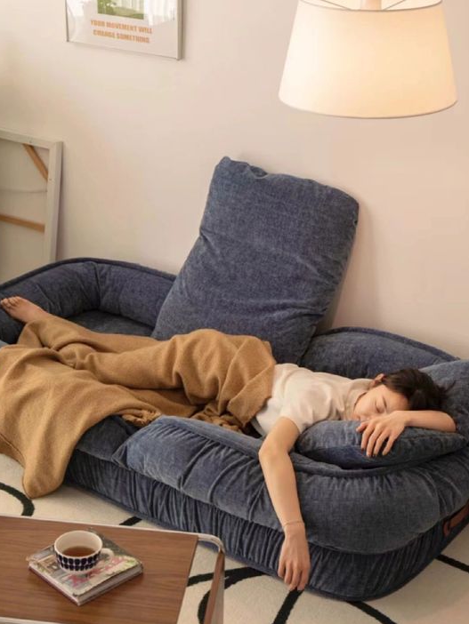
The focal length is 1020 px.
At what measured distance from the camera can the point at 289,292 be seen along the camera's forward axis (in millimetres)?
3250

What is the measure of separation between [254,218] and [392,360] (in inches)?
25.5

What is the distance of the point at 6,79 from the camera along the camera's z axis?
3905 mm

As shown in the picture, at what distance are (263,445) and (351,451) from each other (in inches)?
8.9

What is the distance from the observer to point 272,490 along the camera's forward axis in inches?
98.8

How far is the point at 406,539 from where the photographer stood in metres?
2.50

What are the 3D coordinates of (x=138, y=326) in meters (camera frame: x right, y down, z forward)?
(-0.34, 0.05, 3.64)

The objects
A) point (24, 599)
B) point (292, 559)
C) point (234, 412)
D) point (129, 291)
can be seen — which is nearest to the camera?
point (24, 599)

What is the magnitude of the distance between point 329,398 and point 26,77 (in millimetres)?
1869

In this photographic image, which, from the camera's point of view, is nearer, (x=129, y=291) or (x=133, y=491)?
(x=133, y=491)

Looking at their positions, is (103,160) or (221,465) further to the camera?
(103,160)

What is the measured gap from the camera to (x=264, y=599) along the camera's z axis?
8.40 feet

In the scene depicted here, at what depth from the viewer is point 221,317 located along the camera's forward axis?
331 cm

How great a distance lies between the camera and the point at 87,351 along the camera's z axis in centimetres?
318

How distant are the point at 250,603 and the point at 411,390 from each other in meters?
0.69

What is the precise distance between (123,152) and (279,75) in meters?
0.73

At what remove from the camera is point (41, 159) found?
154 inches

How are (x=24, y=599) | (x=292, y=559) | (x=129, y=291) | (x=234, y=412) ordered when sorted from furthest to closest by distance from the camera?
(x=129, y=291) → (x=234, y=412) → (x=292, y=559) → (x=24, y=599)

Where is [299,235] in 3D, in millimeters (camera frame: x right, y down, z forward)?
(208, -246, 3249)

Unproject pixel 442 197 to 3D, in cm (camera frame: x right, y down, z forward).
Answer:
(64, -35, 311)

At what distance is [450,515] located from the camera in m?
2.66

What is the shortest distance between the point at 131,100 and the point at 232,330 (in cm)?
94

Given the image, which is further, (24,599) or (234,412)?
(234,412)
